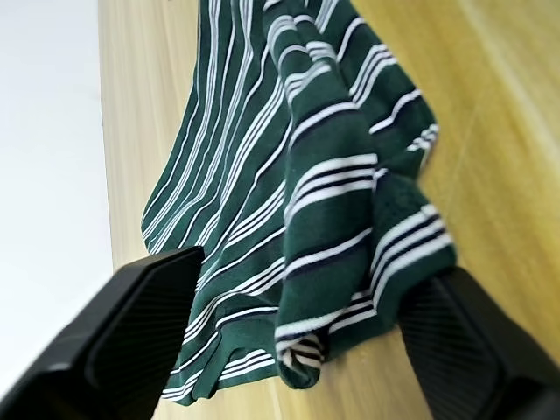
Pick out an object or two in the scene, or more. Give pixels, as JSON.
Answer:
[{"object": "T-shirt", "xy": [297, 175]}]

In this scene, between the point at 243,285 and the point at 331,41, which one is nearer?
the point at 331,41

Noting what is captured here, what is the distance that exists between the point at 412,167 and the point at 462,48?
1.73 inches

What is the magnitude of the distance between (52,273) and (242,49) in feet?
2.08

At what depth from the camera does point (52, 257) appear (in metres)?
0.57

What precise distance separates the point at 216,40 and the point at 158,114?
0.16m

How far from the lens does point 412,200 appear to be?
0.07 m

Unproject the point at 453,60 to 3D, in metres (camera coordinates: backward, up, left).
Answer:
(-0.089, 0.056, -0.056)

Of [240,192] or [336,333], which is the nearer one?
[336,333]

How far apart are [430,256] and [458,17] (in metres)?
0.08

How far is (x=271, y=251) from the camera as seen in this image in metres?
0.15

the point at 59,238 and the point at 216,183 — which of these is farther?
the point at 59,238

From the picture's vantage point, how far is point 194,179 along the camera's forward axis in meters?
0.24

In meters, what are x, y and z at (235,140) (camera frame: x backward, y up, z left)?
(-0.187, 0.062, 0.035)

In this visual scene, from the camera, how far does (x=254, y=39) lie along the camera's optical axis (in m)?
0.17

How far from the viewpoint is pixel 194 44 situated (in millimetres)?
248

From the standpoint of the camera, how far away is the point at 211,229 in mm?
212

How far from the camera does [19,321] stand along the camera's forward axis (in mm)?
507
